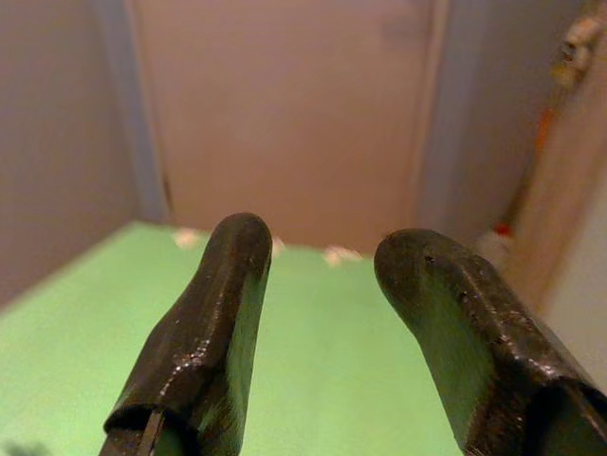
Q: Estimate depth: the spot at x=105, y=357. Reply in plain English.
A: That's 0.396 meters.
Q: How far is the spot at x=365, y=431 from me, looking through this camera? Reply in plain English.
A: Its depth is about 0.324 meters.
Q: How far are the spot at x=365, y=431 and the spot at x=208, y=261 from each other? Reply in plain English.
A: They're about 0.306 meters apart.
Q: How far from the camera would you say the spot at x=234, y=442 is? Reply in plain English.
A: Around 0.071 meters.
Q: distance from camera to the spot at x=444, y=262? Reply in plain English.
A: About 0.076 meters from the camera.
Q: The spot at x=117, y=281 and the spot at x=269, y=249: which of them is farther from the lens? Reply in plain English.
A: The spot at x=117, y=281 is the farther one.
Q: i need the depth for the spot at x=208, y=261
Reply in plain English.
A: About 0.077 meters.
